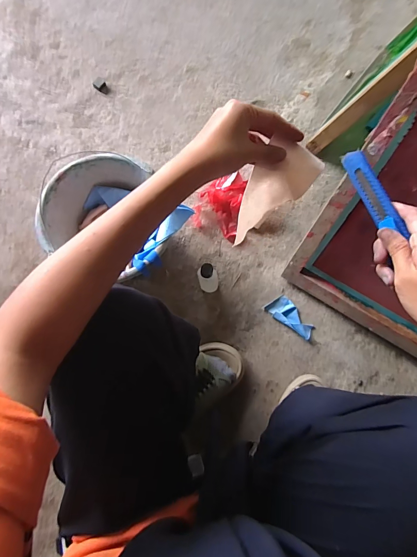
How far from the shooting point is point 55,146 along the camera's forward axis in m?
0.811

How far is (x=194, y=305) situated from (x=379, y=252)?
1.450 ft

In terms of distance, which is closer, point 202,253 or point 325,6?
point 202,253

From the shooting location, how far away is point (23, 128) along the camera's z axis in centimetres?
82.3

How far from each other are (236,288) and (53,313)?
507 mm

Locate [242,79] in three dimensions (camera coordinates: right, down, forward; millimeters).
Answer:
(91, -525, 861)

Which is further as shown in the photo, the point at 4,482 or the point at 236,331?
the point at 236,331

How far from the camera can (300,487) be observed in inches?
13.78

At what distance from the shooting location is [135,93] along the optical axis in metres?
0.849

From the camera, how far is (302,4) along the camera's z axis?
91.7 cm

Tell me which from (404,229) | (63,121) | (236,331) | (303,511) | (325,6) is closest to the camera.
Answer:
(404,229)

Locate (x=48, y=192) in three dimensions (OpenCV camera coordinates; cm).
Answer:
(-29.9, -16.0, 61.1)

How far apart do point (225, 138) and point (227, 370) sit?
0.457 meters

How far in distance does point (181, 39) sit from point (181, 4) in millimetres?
130

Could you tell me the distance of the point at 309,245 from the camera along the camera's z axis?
2.104 feet

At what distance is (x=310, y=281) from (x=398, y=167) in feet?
0.841

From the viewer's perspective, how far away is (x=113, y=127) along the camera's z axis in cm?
82.8

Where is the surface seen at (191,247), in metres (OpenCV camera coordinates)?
(-0.038, -0.070, 0.740)

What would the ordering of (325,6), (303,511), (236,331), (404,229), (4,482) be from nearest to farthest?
(4,482) < (404,229) < (303,511) < (236,331) < (325,6)

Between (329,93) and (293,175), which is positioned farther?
(329,93)

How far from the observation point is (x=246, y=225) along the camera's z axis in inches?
19.27

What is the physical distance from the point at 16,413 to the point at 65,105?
87.3 centimetres

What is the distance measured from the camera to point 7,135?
0.819m
